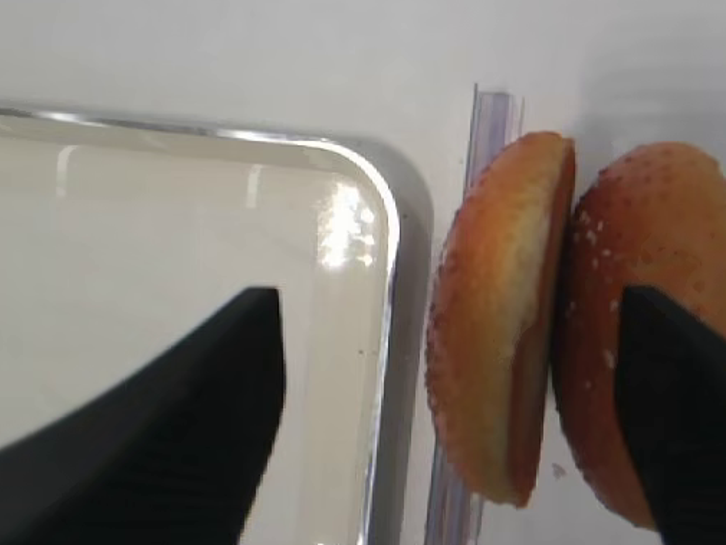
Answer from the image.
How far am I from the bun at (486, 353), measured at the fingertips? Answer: 2.2 centimeters
